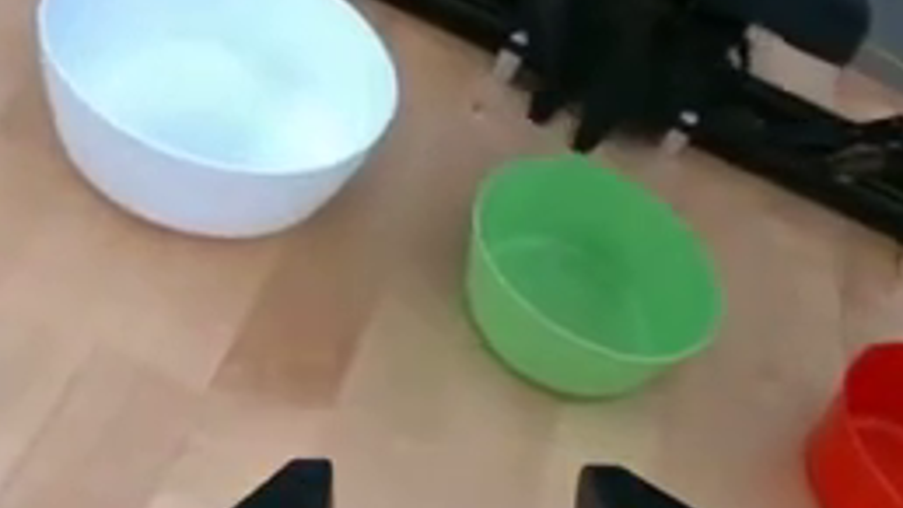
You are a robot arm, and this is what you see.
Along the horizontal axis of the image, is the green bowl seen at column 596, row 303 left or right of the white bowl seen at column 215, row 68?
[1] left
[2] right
[2] right
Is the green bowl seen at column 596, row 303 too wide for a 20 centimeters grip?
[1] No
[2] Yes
[1] No
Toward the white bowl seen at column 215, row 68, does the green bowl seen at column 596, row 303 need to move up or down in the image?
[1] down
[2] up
[2] up
